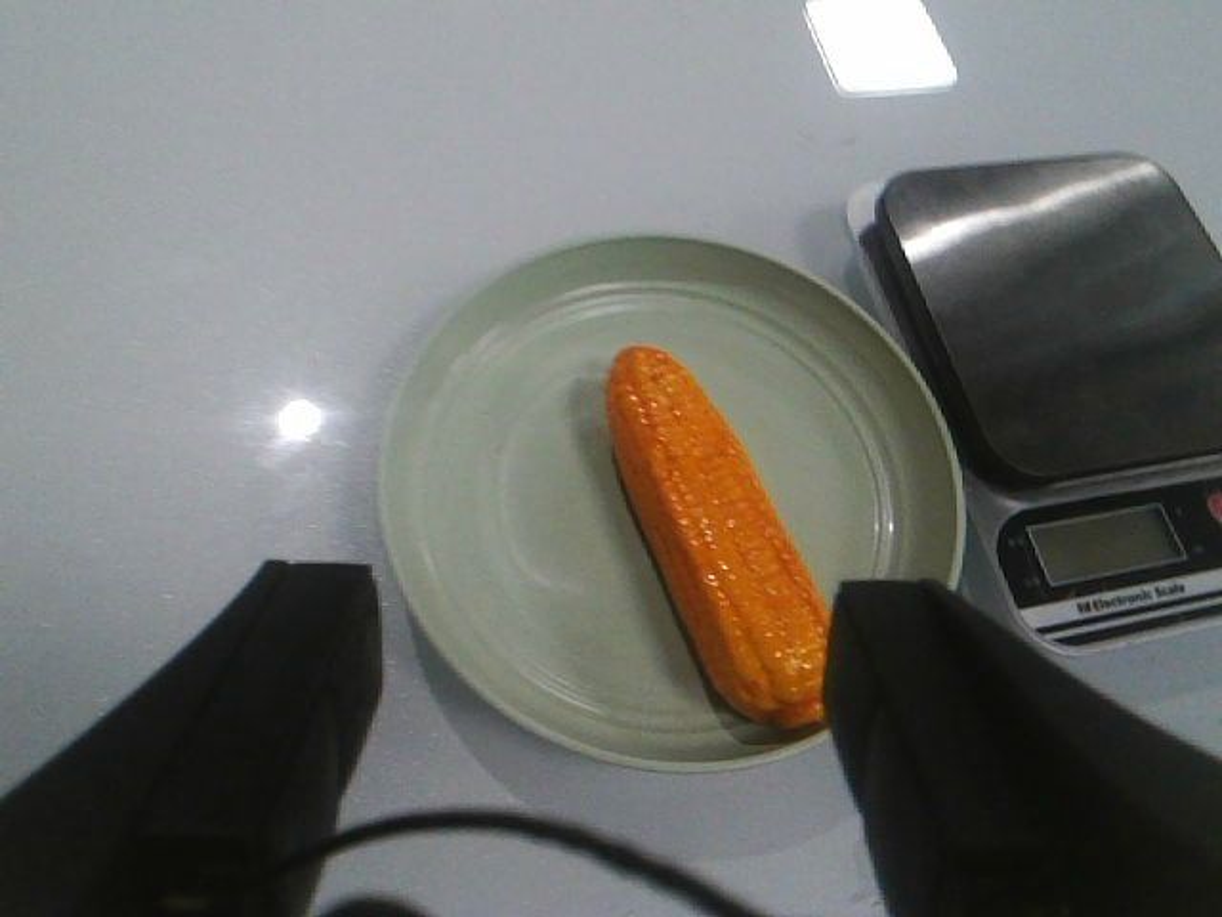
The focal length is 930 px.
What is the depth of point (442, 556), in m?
0.304
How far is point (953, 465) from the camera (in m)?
0.325
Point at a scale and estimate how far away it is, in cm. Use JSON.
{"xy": [1070, 365], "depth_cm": 34.3}
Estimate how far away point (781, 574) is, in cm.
28.2
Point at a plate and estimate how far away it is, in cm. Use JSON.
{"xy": [499, 497], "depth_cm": 32.2}
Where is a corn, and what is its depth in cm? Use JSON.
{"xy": [711, 526], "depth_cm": 28.8}
